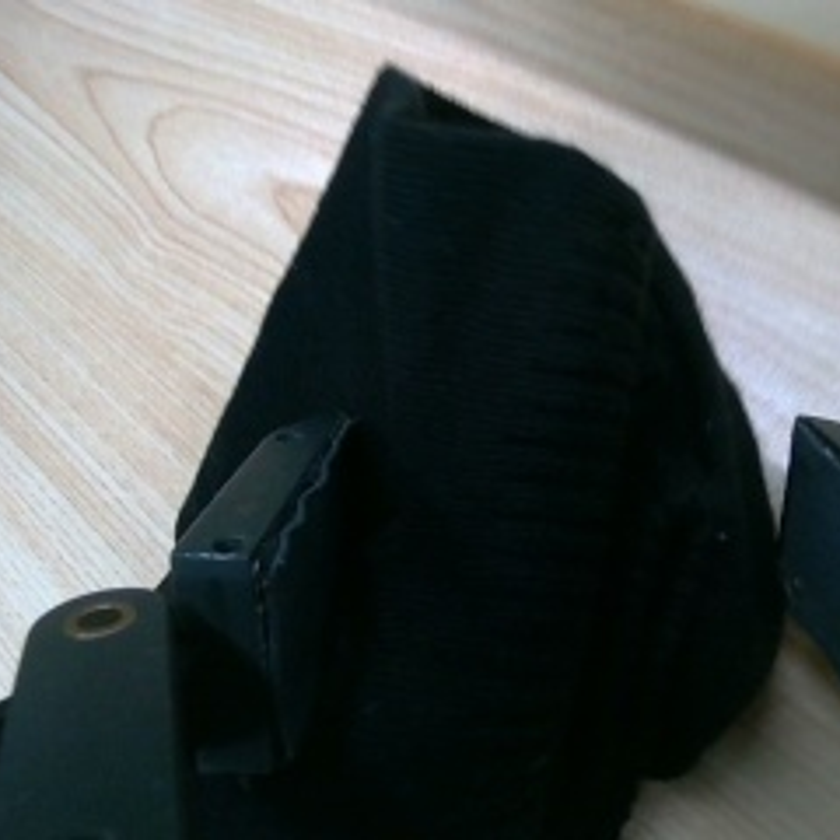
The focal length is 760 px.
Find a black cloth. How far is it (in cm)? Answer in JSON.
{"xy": [558, 624], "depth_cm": 8.3}
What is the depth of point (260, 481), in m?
0.079
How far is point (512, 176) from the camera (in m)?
0.088
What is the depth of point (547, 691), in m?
0.083
